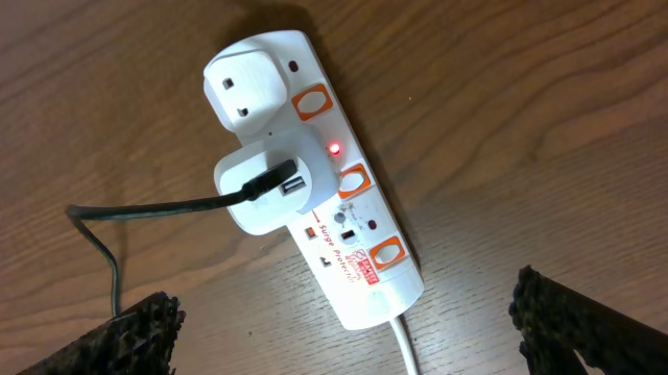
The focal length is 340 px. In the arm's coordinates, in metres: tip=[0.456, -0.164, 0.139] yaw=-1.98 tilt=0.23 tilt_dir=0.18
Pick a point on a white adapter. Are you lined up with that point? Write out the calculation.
White adapter: pixel (267, 88)
Where the gripper would land: (357, 195)
Error right in the picture ≈ -0.053 m
Error up in the picture ≈ 0.065 m
Picture right, in the arm's axes = (cos(yaw), sin(yaw)) = (cos(-1.98), sin(-1.98)) = (-0.398, -0.917)
Picture up, in the arm's axes = (-sin(yaw), cos(yaw)) = (0.917, -0.398)
Move = error right * picture right + error up * picture up = -0.053 * (-0.398, -0.917) + 0.065 * (0.917, -0.398) = (0.081, 0.023) m
New position = tip + move = (0.456, -0.164) + (0.081, 0.023) = (0.537, -0.141) m
Length of the move = sqrt(0.081^2 + 0.023^2) = 0.084 m
Lined up (within 0.02 m)? 0.084 >= 0.02, so no
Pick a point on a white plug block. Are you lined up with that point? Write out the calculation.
White plug block: pixel (244, 82)
Where the gripper would land: (357, 195)
Error right in the picture ≈ -0.067 m
Error up in the picture ≈ 0.068 m
Picture right, in the arm's axes = (cos(yaw), sin(yaw)) = (cos(-1.98), sin(-1.98)) = (-0.398, -0.917)
Picture up, in the arm's axes = (-sin(yaw), cos(yaw)) = (0.917, -0.398)
Move = error right * picture right + error up * picture up = -0.067 * (-0.398, -0.917) + 0.068 * (0.917, -0.398) = (0.089, 0.034) m
New position = tip + move = (0.456, -0.164) + (0.089, 0.034) = (0.545, -0.130) m
Length of the move = sqrt(0.089^2 + 0.034^2) = 0.095 m
Lined up (within 0.02 m)? 0.095 >= 0.02, so no
